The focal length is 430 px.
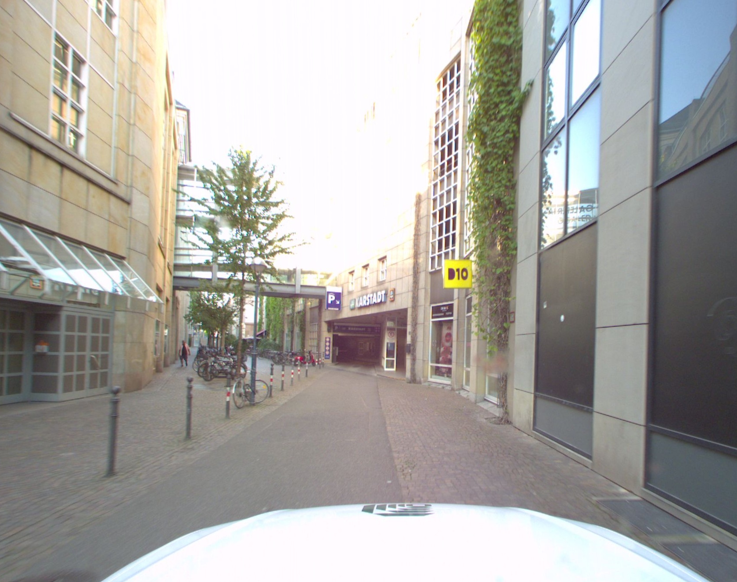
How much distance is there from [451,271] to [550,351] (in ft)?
19.7

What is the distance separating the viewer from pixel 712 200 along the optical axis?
346 centimetres

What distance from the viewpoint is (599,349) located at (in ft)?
16.1

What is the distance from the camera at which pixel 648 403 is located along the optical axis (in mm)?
3990

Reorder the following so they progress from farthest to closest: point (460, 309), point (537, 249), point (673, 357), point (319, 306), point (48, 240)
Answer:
point (319, 306) → point (460, 309) → point (48, 240) → point (537, 249) → point (673, 357)

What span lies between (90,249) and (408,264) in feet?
39.1

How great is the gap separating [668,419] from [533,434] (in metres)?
3.29

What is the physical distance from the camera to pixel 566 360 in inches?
235

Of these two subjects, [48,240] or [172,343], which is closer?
[48,240]

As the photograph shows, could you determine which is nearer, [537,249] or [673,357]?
[673,357]

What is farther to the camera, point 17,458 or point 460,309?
point 460,309

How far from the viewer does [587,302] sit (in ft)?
17.7

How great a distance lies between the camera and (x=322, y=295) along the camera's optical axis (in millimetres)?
29154

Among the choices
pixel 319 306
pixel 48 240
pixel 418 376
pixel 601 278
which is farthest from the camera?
pixel 319 306

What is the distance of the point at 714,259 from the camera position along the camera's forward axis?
337cm

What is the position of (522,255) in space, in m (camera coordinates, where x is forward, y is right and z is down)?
(7.97, 2.89, -0.65)

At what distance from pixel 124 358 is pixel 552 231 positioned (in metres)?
11.8

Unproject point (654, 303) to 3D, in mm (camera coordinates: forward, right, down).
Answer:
(4094, 2841, 122)

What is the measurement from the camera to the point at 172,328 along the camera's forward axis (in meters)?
29.5

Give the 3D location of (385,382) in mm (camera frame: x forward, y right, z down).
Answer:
(17429, 727, 3808)

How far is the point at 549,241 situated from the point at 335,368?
2174cm

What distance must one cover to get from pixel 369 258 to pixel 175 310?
15.2m

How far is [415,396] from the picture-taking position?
1271cm
